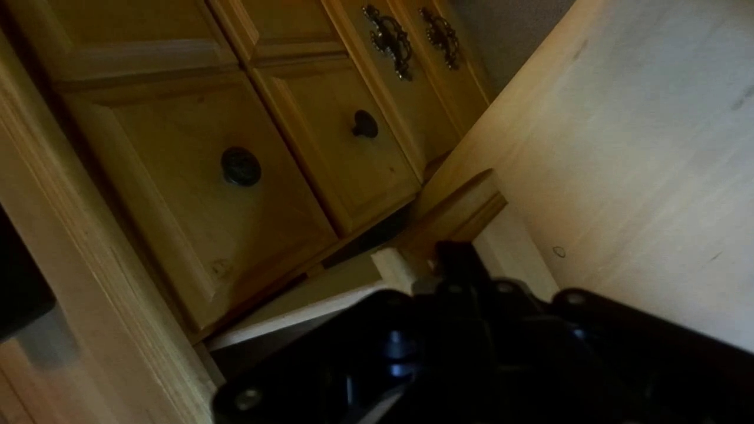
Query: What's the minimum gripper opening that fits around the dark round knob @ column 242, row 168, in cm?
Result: 2.8
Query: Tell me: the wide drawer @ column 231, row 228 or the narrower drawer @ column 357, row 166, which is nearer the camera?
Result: wide drawer
